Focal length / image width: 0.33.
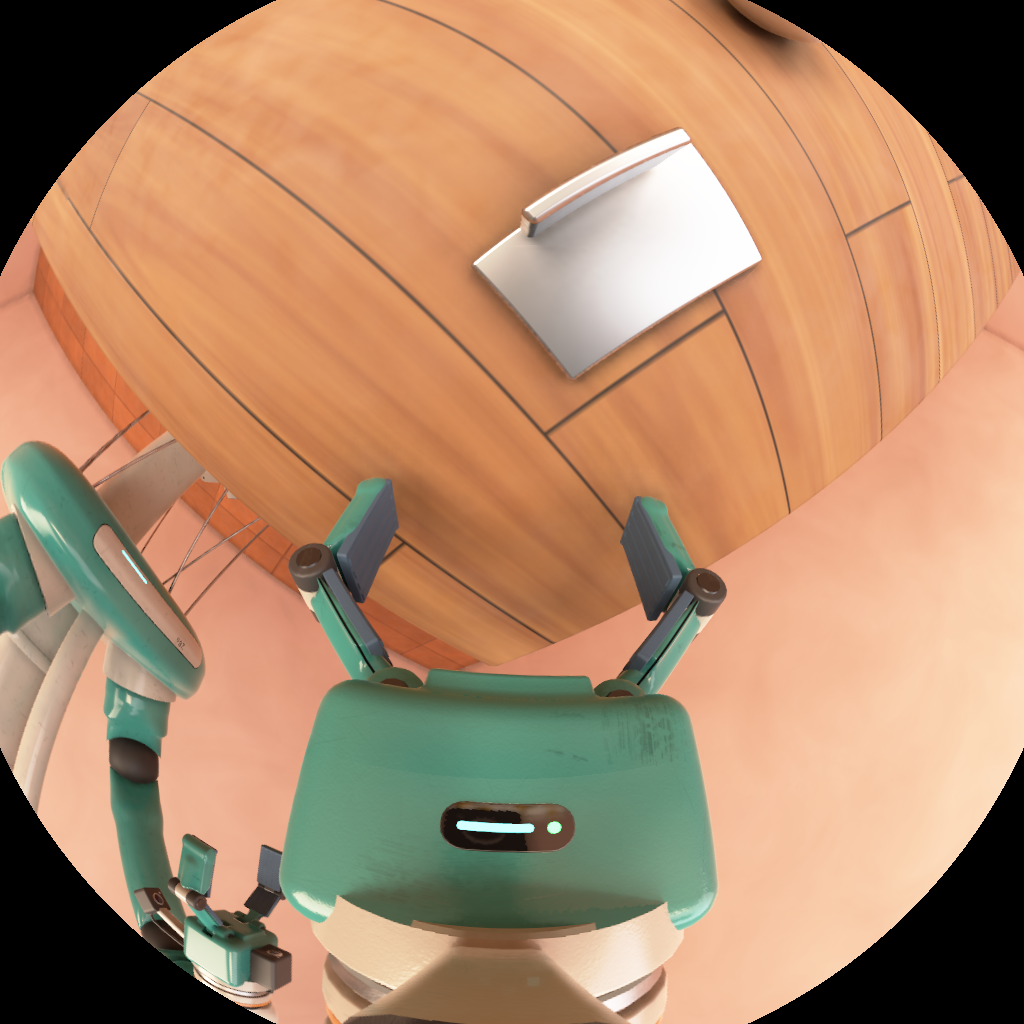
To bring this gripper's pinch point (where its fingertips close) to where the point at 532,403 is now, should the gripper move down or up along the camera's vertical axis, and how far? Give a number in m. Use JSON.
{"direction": "up", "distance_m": 0.040}

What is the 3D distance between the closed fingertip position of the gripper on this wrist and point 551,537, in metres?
0.037

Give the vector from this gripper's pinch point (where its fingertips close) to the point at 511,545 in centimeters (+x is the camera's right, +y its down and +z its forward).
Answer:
(0.0, 1.7, 3.2)

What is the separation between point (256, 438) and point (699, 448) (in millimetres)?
207

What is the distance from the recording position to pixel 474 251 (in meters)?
0.089

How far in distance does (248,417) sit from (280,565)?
1479 mm

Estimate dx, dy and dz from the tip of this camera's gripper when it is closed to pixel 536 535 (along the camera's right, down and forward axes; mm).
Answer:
(12, 12, 28)

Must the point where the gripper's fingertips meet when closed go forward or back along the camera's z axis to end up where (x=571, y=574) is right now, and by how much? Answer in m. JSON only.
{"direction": "forward", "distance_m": 0.046}

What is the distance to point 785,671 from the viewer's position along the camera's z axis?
27.50 inches

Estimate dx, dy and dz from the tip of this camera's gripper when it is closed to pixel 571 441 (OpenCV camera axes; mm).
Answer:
(24, -28, -3)

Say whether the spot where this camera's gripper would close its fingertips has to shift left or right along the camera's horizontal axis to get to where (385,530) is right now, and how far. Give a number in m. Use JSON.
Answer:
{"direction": "left", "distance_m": 0.049}

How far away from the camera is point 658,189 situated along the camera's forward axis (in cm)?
6.7

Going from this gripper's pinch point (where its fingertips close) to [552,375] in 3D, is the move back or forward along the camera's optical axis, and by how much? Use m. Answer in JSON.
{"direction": "back", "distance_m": 0.019}

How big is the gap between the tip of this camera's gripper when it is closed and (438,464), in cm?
3.7

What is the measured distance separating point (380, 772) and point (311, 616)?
169.3 cm

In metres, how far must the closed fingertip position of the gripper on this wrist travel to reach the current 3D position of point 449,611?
0.101

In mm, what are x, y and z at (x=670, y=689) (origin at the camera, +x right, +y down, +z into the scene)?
(530, 593, 944)

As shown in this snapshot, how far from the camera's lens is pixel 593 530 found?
0.533 ft

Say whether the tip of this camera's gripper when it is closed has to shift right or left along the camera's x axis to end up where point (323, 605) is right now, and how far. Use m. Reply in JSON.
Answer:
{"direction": "left", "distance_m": 0.054}

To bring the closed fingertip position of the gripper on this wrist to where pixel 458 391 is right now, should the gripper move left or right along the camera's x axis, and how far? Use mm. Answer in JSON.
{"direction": "left", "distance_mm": 20}
